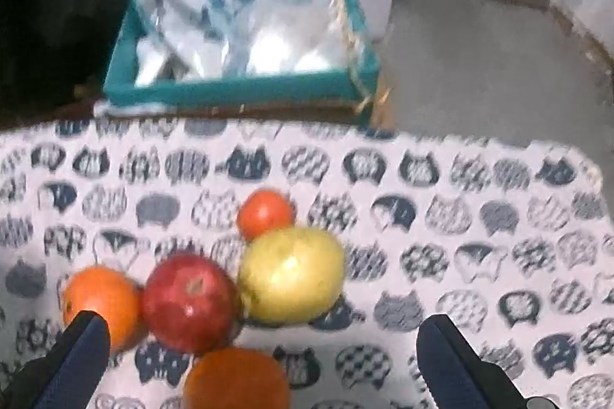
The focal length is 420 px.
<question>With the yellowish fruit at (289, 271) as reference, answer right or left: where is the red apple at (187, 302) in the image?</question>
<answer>Left</answer>
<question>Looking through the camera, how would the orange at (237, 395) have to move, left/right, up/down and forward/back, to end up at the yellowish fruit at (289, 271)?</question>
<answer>Right 3.2 cm, up 6.8 cm and forward 4.2 cm</answer>
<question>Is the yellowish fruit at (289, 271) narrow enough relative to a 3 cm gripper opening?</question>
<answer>No</answer>
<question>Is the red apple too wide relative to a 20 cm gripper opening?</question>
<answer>No</answer>
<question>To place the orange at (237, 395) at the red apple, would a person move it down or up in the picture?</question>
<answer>Up</answer>
